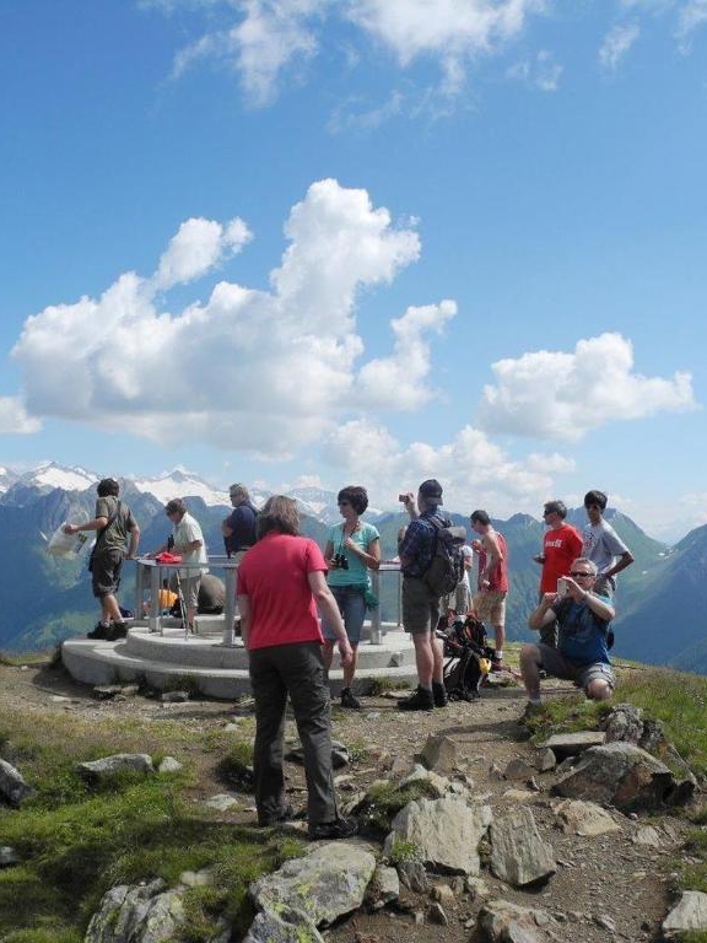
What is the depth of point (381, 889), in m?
6.00
